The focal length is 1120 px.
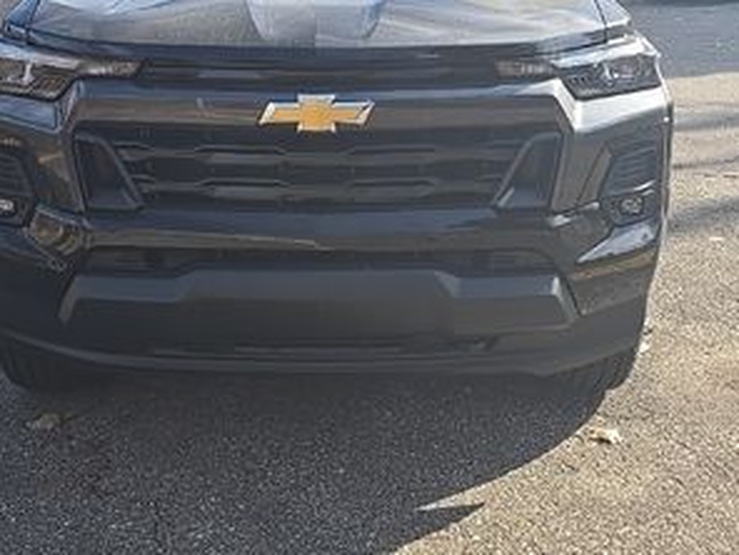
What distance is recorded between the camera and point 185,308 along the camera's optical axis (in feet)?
9.64

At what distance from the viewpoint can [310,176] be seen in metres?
2.93

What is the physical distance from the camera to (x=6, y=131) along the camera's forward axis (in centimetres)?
304

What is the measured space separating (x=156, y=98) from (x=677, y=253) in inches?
128

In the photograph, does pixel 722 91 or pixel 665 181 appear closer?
pixel 665 181

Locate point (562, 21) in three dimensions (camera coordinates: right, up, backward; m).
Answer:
(0.55, 0.73, -3.17)

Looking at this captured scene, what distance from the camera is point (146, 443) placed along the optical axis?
3541mm

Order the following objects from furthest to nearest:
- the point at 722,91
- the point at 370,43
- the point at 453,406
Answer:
the point at 722,91 → the point at 453,406 → the point at 370,43

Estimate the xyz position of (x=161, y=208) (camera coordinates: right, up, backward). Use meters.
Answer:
(-0.56, 0.18, -2.97)

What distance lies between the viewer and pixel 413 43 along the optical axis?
9.63 ft

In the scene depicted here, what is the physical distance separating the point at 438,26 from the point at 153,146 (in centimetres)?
84

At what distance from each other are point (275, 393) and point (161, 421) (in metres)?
0.41

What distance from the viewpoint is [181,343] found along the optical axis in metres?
3.01

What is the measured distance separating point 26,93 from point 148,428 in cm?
116

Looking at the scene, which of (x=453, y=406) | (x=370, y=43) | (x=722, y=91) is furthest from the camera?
(x=722, y=91)

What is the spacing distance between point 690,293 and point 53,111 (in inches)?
117

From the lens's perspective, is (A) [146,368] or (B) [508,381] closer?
(A) [146,368]

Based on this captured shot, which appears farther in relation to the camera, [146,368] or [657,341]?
[657,341]

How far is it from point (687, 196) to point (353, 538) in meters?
4.00

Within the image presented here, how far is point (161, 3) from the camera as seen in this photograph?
10.5 feet

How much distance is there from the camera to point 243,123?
9.44 ft

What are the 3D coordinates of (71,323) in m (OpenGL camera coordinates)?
(-0.82, -0.12, -3.07)

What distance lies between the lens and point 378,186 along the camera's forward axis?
2963 millimetres
